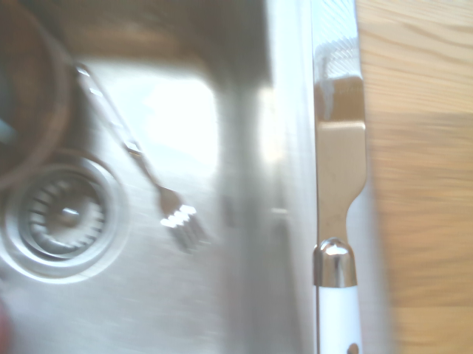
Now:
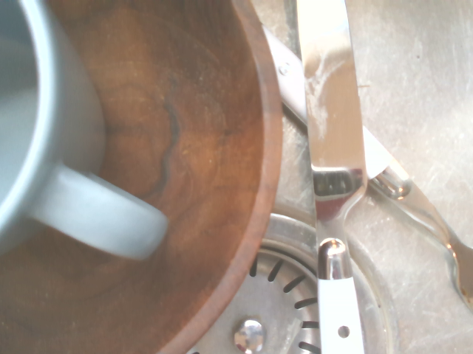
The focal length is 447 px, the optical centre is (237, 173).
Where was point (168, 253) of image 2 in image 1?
[25, 156]
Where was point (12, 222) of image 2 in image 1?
out of view
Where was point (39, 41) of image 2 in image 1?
out of view
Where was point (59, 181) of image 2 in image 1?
out of view
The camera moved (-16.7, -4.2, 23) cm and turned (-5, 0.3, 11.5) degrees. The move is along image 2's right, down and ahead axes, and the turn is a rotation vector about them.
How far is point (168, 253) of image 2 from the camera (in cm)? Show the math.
Match in image 1: (25, 156)
Lens distortion: small
Corrected for the turn = (25, 156) rotated by (5, -0.3, -11.5) degrees = (18, 160)
Parallax in x = 18 - 168 = -150 px
Pixels from centre = 18 - 237 = -219 px
Depth = (focal length × move right - pixels from centre × move ahead) / parallax = (447 × (-16.7) - (-219) × 23) / (-150) = (-7464.9 - (-5037)) / (-150) = -2427.9 / (-150) = 16.2 cm
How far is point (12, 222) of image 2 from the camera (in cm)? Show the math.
Match in image 1: out of view, so can't triangulate
Depth ≈ 9.1 cm
